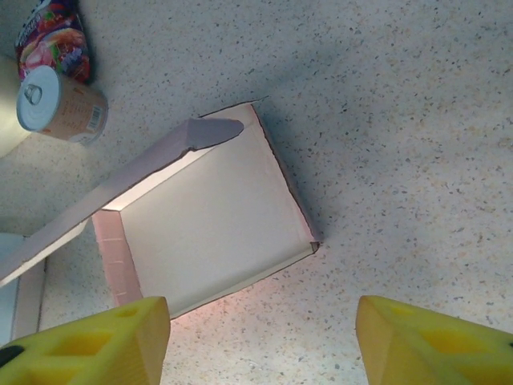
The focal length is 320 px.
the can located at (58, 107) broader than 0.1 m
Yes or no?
no
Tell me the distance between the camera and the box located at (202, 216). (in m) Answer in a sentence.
Its depth is about 0.305 m.
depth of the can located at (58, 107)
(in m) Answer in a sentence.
The depth is 0.331 m.
